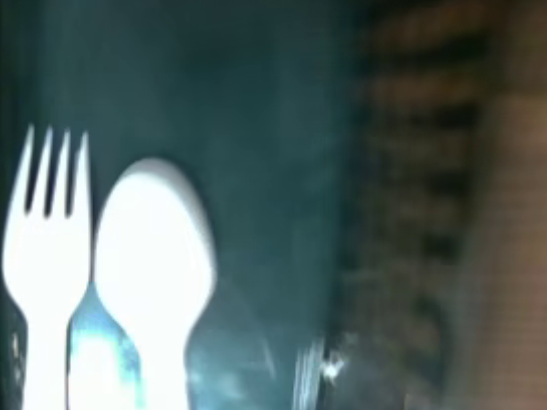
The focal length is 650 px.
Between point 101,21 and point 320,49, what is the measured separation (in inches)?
2.66

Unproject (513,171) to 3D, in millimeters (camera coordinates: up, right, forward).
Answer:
(10, 74, 219)

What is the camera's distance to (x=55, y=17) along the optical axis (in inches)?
7.70

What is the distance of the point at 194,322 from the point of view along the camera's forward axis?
21.6 cm

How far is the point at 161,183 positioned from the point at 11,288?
0.194ft

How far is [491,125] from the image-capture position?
0.215 m

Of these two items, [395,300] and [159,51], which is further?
[395,300]

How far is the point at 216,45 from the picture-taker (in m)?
0.203

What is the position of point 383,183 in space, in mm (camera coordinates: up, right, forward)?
(6, 34, 215)

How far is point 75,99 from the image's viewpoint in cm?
20.1

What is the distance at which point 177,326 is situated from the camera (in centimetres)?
21.5

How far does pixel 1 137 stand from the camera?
19.9 cm

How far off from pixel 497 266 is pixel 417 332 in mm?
33

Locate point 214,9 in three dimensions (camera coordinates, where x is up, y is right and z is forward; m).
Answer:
(0.059, -0.019, 0.201)

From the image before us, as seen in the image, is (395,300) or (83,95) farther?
(395,300)

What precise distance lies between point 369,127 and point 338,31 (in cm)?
3.1

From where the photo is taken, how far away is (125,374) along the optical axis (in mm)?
216

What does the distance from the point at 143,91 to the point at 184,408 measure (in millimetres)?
108

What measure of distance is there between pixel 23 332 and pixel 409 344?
129mm

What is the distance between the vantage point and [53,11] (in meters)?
0.195
